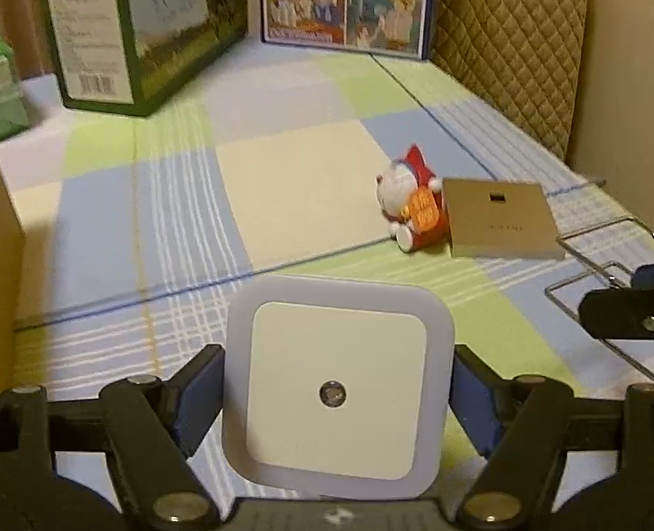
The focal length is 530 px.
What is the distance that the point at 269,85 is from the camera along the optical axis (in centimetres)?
58.0

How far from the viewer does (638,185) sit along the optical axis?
2.928 feet

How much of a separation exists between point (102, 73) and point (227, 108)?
142 mm

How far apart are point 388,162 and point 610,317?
1.038 ft

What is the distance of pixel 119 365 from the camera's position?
30.2cm

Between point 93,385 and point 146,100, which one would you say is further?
point 146,100

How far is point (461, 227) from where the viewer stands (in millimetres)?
384

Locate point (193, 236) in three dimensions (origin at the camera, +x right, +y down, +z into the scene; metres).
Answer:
(-0.100, -0.021, 0.390)

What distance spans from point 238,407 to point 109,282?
24.4 cm

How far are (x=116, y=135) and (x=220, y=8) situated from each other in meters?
0.236

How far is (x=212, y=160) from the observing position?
0.466 m

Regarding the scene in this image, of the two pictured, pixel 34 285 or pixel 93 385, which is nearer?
pixel 93 385

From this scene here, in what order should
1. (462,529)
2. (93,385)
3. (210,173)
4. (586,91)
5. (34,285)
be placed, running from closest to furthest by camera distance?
(462,529) < (93,385) < (34,285) < (210,173) < (586,91)

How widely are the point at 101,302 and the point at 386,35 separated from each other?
483mm

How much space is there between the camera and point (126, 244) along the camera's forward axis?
0.383 m

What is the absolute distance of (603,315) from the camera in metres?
0.176

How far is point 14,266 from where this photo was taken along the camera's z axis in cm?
34.2

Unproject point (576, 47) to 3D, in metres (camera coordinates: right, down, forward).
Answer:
(0.454, -0.389, 0.832)

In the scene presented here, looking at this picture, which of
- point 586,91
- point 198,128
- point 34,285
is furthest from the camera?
point 586,91

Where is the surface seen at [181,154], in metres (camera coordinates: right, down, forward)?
(-0.135, -0.101, 0.473)

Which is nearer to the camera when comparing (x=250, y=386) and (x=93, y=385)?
(x=250, y=386)

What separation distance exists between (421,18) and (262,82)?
0.212m

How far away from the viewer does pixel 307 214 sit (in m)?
0.411
